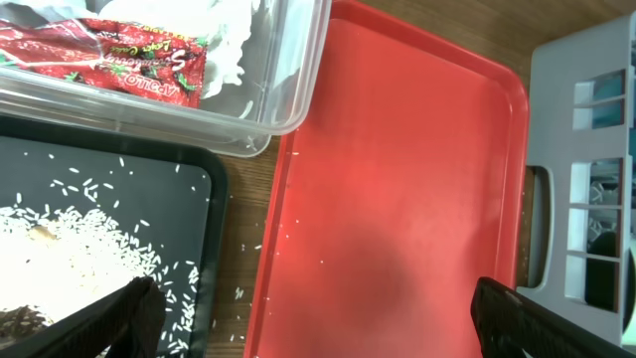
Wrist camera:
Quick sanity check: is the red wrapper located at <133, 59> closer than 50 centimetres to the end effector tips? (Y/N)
Y.

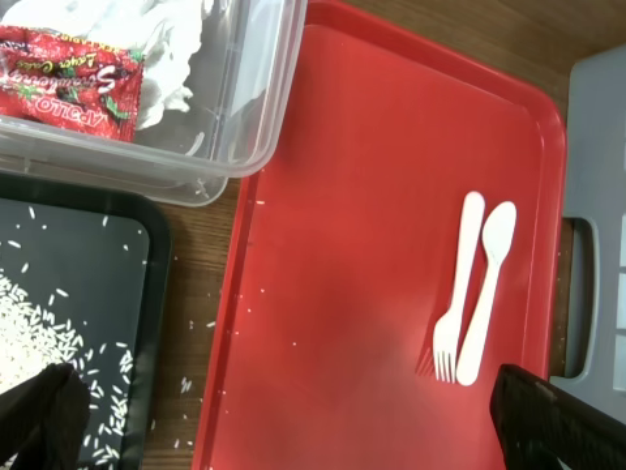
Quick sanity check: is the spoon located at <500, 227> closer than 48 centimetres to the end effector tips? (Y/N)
Y.

